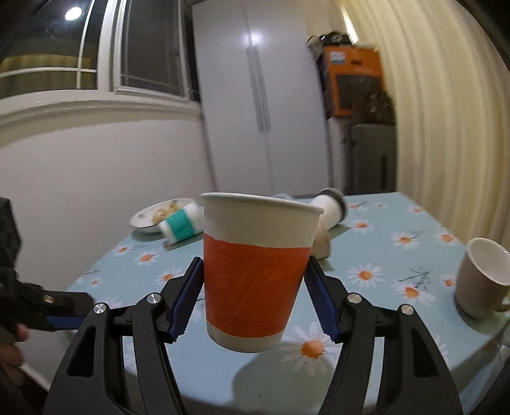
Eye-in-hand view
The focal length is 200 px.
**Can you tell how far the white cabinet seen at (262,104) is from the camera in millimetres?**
1428

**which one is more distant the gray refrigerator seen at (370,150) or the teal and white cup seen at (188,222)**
gray refrigerator

